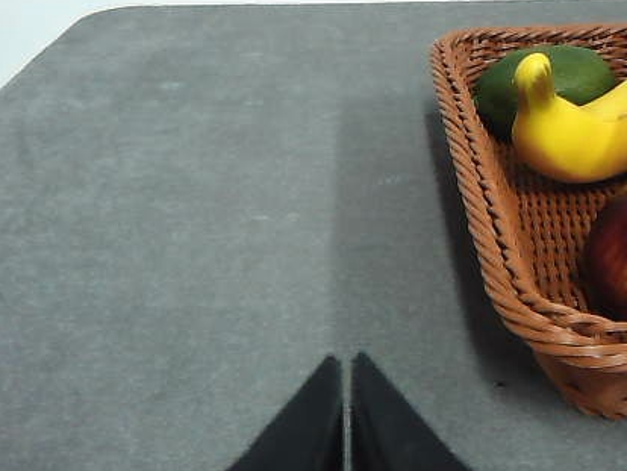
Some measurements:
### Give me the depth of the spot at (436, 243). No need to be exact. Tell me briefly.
About 35 cm from the camera.

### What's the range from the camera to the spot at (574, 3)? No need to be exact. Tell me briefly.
67 cm.

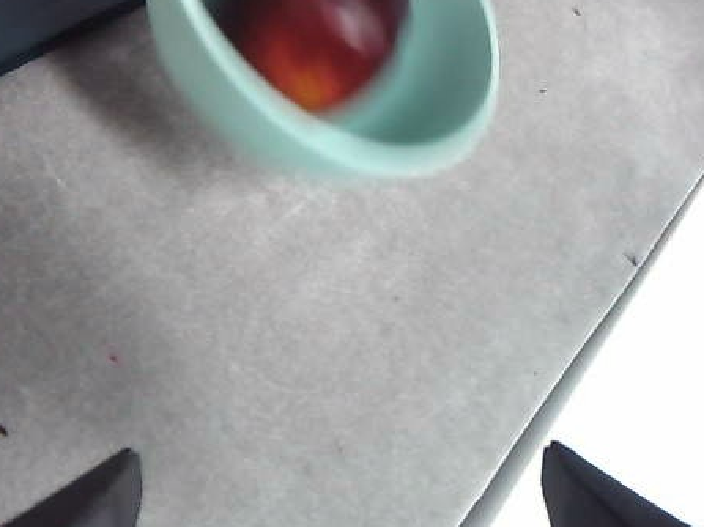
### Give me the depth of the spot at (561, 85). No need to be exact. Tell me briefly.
About 42 cm from the camera.

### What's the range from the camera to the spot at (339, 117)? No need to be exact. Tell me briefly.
27 cm.

